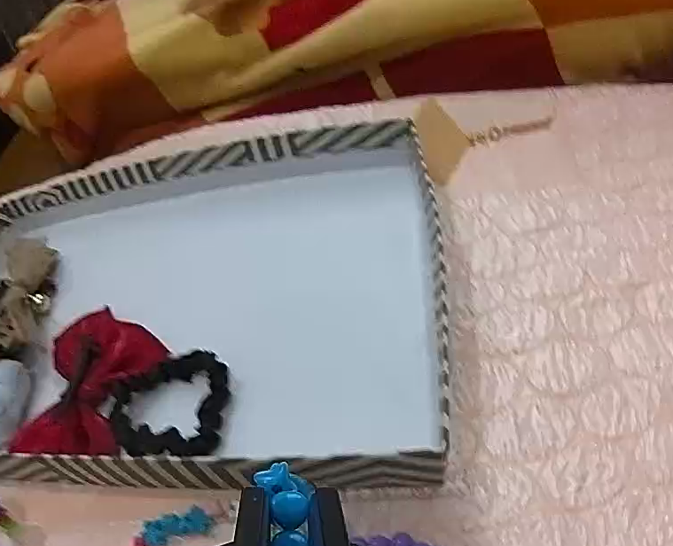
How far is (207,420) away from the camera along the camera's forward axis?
239mm

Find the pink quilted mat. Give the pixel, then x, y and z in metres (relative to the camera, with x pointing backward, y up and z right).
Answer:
(671, 358), at (-0.230, -0.034, 0.166)

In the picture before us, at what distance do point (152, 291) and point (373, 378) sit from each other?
0.152 meters

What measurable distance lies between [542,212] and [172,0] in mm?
346

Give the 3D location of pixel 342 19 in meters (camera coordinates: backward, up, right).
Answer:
(-0.370, 0.187, 0.009)

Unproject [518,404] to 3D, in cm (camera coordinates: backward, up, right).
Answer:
(-23.1, -5.6, 8.2)

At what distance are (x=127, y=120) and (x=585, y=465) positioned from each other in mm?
400

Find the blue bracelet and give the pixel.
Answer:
(292, 518)

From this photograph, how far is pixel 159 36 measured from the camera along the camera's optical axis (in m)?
0.370

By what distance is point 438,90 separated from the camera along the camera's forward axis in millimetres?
391

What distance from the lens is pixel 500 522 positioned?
0.193 metres

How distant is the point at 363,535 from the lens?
0.655ft

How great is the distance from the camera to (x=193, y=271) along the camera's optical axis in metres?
0.323

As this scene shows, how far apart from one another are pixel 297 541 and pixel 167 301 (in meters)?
0.227

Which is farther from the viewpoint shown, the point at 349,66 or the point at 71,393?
the point at 349,66

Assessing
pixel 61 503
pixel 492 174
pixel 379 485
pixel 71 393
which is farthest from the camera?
pixel 492 174

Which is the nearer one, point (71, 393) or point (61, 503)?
point (61, 503)

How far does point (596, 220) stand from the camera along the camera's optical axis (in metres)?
0.303

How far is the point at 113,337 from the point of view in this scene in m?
0.276
